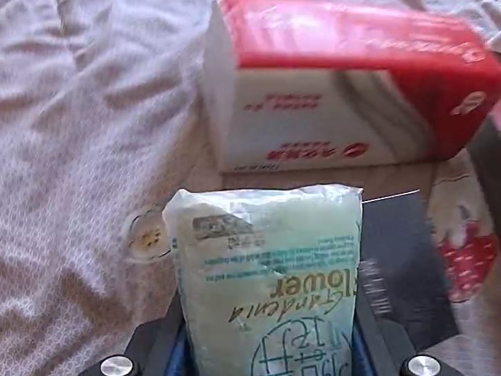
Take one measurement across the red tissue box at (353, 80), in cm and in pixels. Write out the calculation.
Actual size ≈ 10.2 cm
Opposite edges: (353, 4), (353, 168)
Size in pixels = 168 - 4 = 164 px
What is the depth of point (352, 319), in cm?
9.6
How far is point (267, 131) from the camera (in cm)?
22.2
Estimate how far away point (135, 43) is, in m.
0.276
